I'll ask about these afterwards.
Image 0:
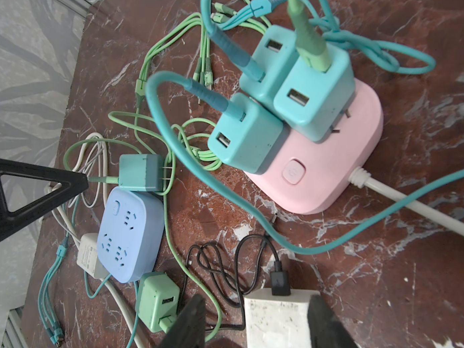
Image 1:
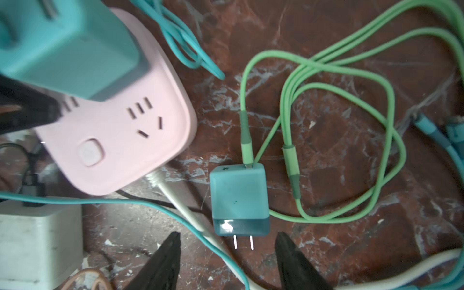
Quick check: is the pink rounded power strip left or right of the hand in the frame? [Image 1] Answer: left
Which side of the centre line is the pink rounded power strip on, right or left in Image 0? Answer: right
